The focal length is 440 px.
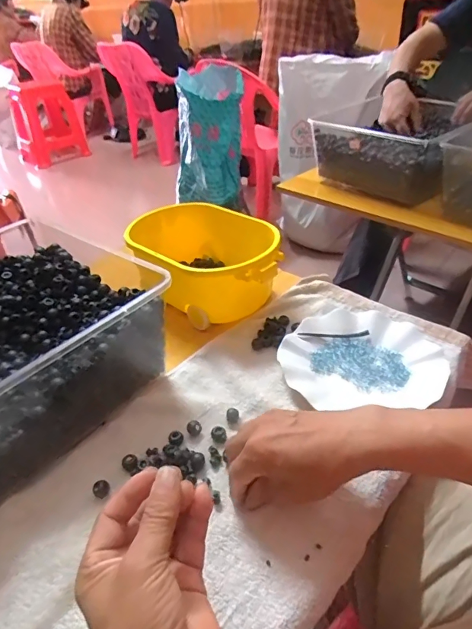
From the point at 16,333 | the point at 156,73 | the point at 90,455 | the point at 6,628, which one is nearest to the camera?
the point at 6,628

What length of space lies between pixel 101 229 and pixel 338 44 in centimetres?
148.1

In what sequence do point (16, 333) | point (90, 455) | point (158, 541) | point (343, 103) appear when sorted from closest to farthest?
point (158, 541), point (90, 455), point (16, 333), point (343, 103)

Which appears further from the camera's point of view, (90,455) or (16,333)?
(16,333)

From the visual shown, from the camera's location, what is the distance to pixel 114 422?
0.483 metres

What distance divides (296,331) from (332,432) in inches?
8.77

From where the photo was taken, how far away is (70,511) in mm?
416

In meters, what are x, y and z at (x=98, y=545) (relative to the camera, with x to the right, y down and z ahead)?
(-0.090, 0.150, 0.287)

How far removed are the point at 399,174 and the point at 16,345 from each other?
82.4 cm

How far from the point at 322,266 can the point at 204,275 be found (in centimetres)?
133.8

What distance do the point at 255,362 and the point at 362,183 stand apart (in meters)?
0.635

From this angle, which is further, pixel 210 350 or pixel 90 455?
pixel 210 350

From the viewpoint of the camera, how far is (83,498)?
0.425 meters

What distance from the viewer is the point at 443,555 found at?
421mm

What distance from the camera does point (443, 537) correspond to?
0.431 m

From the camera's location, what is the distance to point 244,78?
160.7 cm

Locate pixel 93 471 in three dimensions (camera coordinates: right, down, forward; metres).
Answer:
(-0.143, 0.158, 0.444)

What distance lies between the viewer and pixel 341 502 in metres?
0.401

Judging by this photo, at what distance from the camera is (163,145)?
273.6 centimetres

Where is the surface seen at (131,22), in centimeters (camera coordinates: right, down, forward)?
(-54.9, -153.1, 231.3)

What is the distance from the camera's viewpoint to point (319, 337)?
563 mm

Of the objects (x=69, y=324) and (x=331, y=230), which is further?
(x=331, y=230)

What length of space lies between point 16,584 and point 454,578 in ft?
1.266
